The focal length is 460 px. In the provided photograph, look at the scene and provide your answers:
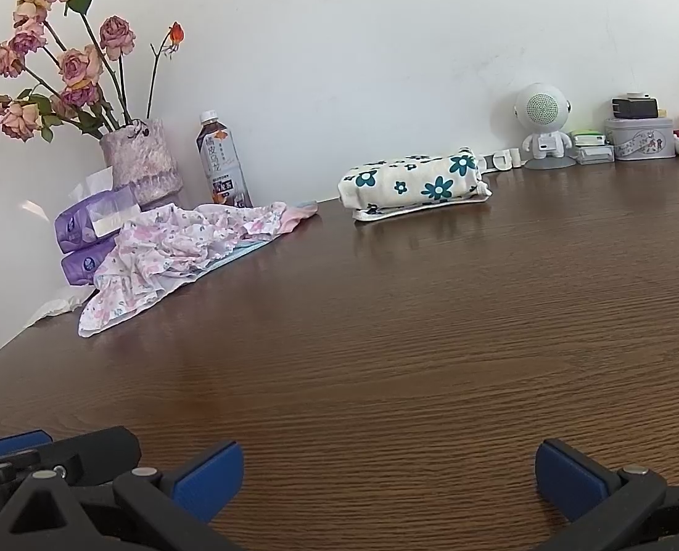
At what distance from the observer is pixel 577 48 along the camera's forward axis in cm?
61.2

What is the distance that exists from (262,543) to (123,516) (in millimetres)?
96

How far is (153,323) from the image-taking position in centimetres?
42.6

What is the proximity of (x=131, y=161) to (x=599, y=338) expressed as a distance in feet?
2.493

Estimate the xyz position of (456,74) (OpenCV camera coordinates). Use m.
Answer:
(0.178, -0.331, 0.680)

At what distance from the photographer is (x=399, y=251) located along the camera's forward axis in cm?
41.8

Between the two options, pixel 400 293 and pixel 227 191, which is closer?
pixel 400 293

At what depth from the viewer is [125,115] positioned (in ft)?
2.332

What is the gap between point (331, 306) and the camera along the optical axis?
1.114 ft

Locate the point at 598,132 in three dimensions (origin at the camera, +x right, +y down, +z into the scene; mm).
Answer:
(401, -241, 625)

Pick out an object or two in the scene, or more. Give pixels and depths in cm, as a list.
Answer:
- brown wooden table [453,316]: 27.2 cm
- drink bottle [222,162]: 75.7 cm
- crumpled pink floral garment [176,251]: 56.1 cm

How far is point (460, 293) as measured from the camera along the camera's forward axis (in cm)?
30.0

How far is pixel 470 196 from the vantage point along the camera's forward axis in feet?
1.720

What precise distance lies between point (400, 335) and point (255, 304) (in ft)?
0.534

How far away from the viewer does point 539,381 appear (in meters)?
0.189

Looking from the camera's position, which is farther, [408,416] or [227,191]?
[227,191]

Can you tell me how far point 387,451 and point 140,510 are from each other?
128mm

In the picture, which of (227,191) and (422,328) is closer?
(422,328)
